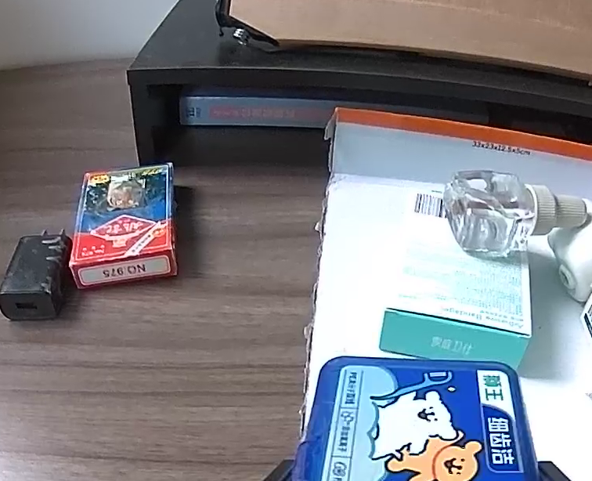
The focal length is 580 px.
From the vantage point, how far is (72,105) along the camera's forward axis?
18.94 inches

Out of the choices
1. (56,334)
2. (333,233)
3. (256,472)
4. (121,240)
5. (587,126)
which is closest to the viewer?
(256,472)

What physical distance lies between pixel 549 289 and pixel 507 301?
65mm

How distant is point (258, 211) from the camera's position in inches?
14.24

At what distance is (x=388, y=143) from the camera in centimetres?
37.0

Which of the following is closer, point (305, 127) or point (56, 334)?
point (56, 334)

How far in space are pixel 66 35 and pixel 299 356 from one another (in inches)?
17.87

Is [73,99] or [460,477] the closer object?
[460,477]

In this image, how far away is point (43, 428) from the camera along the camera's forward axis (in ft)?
0.799

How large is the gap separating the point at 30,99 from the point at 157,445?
39.0cm

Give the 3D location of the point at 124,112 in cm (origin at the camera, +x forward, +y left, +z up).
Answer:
(46.5, 14.4, 10.8)

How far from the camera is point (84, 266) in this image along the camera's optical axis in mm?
302

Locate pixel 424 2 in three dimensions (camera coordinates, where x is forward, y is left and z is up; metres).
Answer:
(0.358, -0.076, 0.159)

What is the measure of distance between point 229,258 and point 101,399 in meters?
0.110

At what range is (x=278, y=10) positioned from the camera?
1.177ft

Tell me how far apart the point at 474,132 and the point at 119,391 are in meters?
0.260

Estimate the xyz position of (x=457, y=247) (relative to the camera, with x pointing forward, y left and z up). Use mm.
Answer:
(289, -81, -3)

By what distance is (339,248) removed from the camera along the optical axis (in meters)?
0.334

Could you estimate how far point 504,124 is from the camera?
37.5cm

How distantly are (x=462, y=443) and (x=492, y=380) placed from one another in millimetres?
23

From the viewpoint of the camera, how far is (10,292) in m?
0.282

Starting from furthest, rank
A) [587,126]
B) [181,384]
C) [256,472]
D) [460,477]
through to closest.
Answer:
[587,126], [181,384], [256,472], [460,477]

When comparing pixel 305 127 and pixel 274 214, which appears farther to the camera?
pixel 305 127
